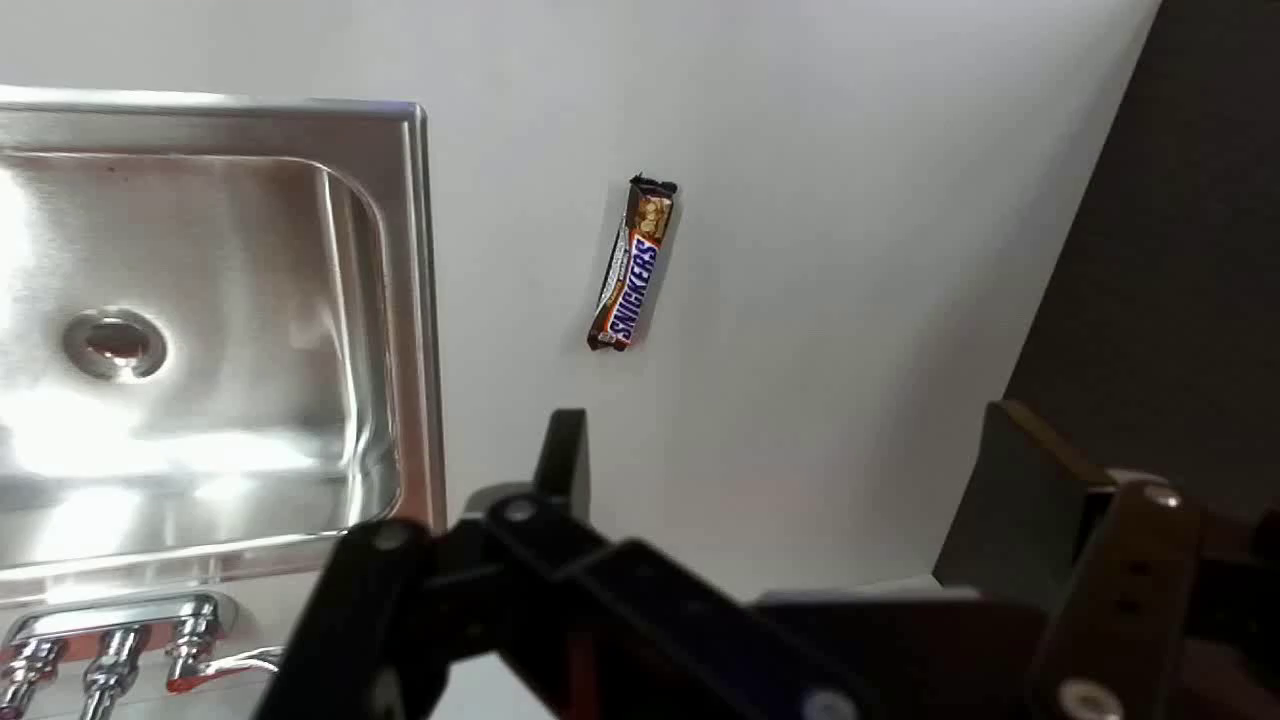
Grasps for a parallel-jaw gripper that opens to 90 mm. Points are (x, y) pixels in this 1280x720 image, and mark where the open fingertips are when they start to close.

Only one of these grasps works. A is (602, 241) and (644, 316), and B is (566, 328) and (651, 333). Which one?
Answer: A

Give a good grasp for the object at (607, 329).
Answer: [[599, 261], [655, 272]]

